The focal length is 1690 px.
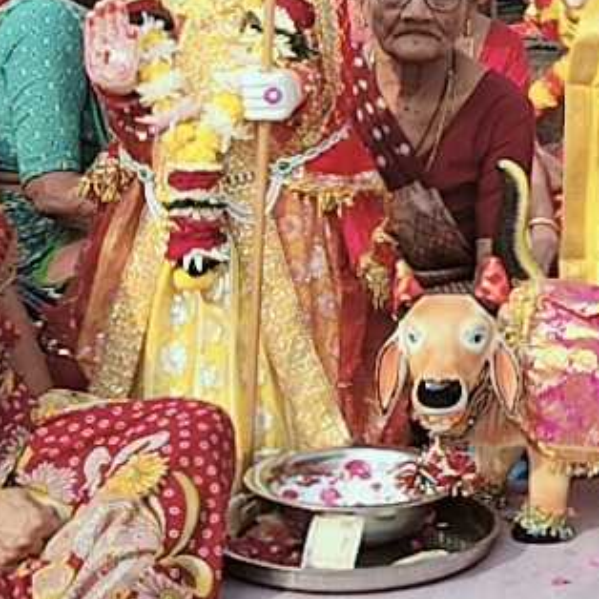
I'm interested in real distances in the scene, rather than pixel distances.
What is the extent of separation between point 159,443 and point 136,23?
104 cm

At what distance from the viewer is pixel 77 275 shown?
3795 millimetres

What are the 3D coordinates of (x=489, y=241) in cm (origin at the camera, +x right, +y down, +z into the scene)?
(43, -13, 382)

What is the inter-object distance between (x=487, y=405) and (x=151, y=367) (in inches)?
32.5

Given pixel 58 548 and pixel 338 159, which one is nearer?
pixel 58 548

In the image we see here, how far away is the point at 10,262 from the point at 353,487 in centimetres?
77

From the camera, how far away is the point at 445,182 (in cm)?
385

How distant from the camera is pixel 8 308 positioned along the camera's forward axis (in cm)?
322

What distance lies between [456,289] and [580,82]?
0.57m

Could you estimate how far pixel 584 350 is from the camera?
9.96ft

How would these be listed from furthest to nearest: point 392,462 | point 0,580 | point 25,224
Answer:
point 25,224 → point 392,462 → point 0,580

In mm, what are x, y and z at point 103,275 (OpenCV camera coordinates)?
(-426, -53, 3709)

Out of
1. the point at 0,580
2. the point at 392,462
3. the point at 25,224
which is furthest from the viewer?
the point at 25,224

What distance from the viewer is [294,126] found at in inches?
140

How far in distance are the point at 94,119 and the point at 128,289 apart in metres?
0.59

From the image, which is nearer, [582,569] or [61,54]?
[582,569]

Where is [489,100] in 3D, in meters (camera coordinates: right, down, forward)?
(0.44, -0.46, 3.88)

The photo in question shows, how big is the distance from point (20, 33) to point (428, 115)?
37.6 inches

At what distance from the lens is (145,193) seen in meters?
3.67

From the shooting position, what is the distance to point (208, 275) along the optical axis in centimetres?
352

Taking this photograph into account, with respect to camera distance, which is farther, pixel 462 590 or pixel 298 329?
pixel 298 329

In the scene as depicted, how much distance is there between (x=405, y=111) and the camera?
3879 mm

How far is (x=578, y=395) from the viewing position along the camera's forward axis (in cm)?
303
